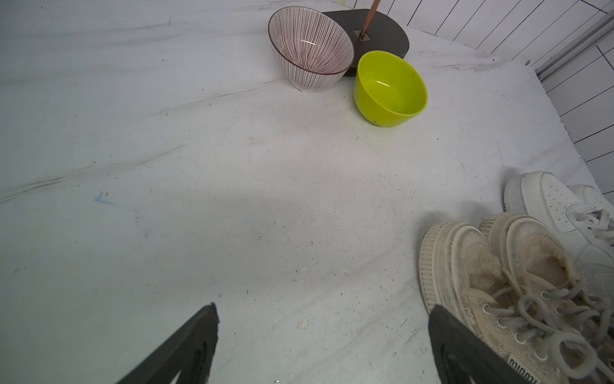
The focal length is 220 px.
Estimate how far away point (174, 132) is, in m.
0.236
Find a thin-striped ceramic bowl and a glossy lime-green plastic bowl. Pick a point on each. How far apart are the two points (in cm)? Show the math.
Thin-striped ceramic bowl: at (310, 46), depth ≈ 31.9 cm
Glossy lime-green plastic bowl: at (390, 88), depth ≈ 35.5 cm
Difference across the image ≈ 13.7 cm
Depth difference = 35.5 - 31.9 = 3.6 cm
Straight-line distance = √(difference across the image² + depth difference²) = √(13.7² + 3.6²) = 14.2 cm
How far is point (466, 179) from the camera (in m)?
0.351
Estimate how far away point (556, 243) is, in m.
0.265
